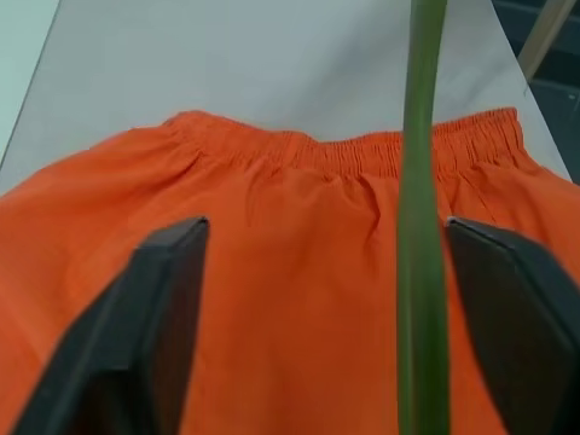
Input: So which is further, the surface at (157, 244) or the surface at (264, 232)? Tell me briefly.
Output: The surface at (264, 232), by depth.
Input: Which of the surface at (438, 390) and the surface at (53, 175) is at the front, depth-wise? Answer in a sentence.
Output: The surface at (438, 390) is nearer the lens.
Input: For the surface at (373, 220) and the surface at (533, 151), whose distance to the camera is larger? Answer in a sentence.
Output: The surface at (533, 151) sits farther back.
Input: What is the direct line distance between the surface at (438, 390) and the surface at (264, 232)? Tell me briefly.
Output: Looks like 17.7 cm.
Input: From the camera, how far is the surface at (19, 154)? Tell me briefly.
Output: Roughly 31.7 cm.
